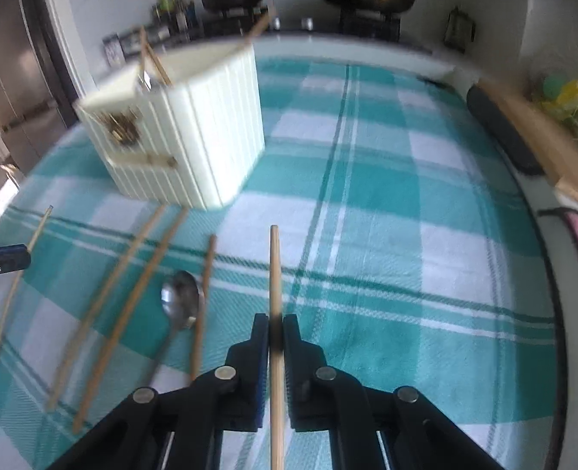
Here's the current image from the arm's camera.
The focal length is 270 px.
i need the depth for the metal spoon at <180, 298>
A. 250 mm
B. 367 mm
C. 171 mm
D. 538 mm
C
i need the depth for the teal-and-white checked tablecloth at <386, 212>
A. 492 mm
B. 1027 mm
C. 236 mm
C
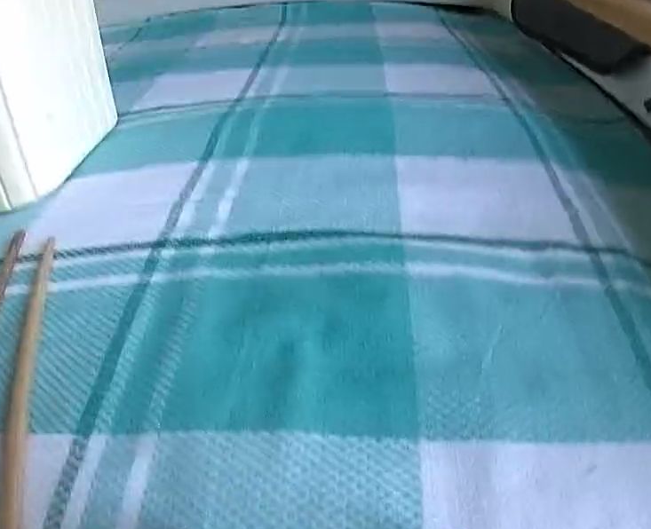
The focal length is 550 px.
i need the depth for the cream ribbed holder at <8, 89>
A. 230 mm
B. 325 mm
A
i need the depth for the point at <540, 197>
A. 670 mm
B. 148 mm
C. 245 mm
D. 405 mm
C
